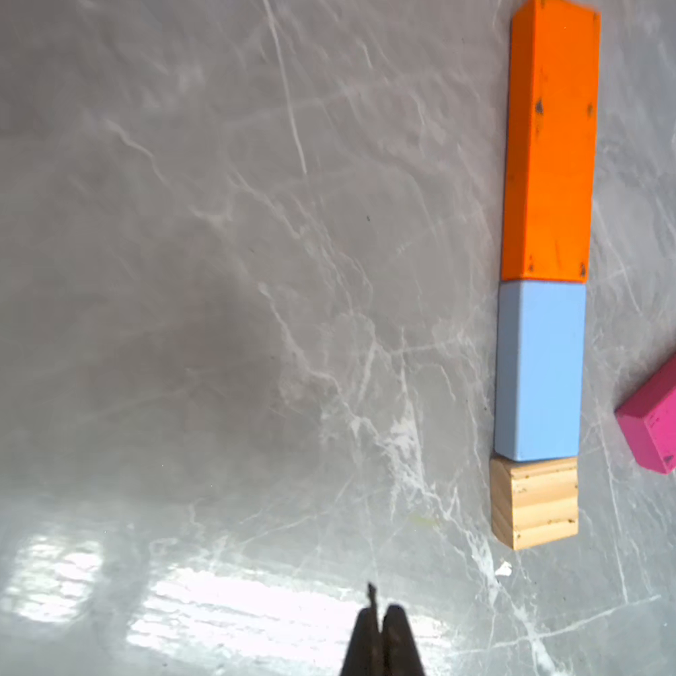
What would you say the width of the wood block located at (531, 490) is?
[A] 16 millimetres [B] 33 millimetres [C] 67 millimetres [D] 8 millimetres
B
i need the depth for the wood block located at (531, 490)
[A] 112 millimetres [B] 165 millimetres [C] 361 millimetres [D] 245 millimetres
B
